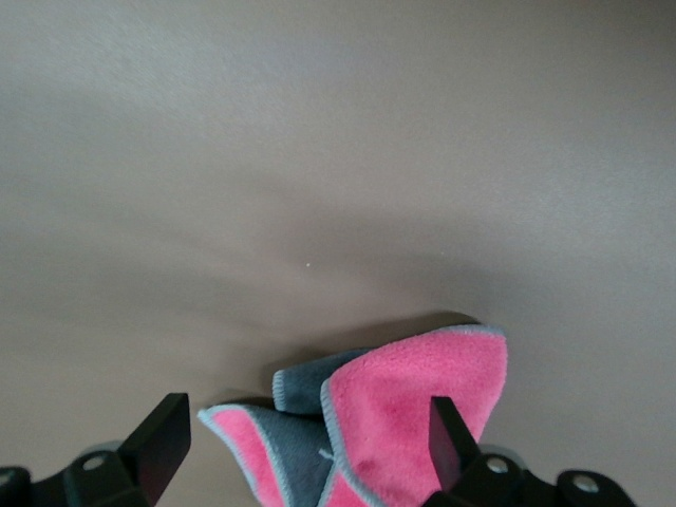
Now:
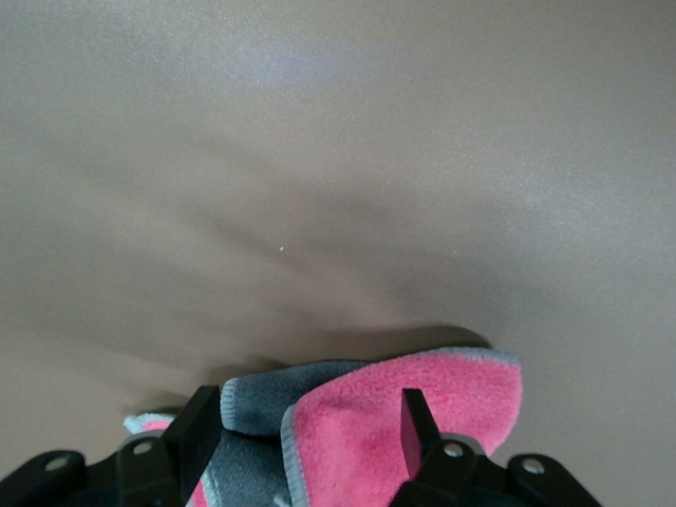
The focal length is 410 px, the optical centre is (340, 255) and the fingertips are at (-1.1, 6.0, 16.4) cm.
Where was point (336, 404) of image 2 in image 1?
[361, 372]
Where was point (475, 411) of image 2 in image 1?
[470, 372]
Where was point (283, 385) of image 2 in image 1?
[320, 369]
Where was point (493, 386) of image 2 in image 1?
[482, 351]
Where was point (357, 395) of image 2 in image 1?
[377, 365]
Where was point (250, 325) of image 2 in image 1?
[290, 326]
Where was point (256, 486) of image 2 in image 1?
[306, 450]
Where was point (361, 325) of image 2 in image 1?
[376, 317]
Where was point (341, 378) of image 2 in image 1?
[364, 355]
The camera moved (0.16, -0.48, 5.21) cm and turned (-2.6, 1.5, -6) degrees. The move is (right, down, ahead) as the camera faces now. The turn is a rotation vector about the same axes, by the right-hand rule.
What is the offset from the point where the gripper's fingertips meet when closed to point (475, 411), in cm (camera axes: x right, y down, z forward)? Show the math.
Same point in image 1: (470, 372)
Lens distortion: small
With the camera's turn undone = (470, 372) rotated by (2.6, -1.5, 6) degrees = (445, 363)
Disparity in y = 363 - 411 = -48 px
Pixels from centre = 363 - 255 = 108 px
Depth = (focal length * move down - pixels from centre * move ahead) / disparity = (410 * (-0.48) - 108 * 5.21) / (-48) = (-196.8 - 562.68) / (-48) = -759.48 / (-48) = 15.8 cm
Right of the camera = (x - centre x) * depth / focal length = (475 - 340) * 15.8 / 410 = 5.2 cm
Down from the camera = (y - centre y) * depth / focal length = (411 - 255) * 15.8 / 410 = 6.0 cm
Offset = (right, down, depth) - fingertips = (5.2, 6.0, 15.8) - (-1.1, 6.0, 16.4) = (6.3, 0.0, -0.6) cm
Is that point where the fingertips would close? no
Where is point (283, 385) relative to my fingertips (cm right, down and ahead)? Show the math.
Same point in image 1: (320, 369)
Lens distortion: small
With the camera's turn undone = (320, 369) rotated by (2.6, -1.5, 6) degrees = (299, 346)
Disparity in y = 346 - 385 = -39 px
Pixels from centre = 346 - 255 = 91 px
Depth = (focal length * move down - pixels from centre * move ahead) / disparity = (410 * (-0.48) - 91 * 5.21) / (-39) = (-196.8 - 474.11) / (-39) = -670.91 / (-39) = 17.2 cm
Right of the camera = (x - centre x) * depth / focal length = (283 - 340) * 17.2 / 410 = -2.4 cm
Down from the camera = (y - centre y) * depth / focal length = (385 - 255) * 17.2 / 410 = 5.5 cm
Offset = (right, down, depth) - fingertips = (-2.4, 5.5, 17.2) - (-1.1, 6.0, 16.4) = (-1.3, -0.5, 0.8) cm
Is that point where the fingertips would close? maybe
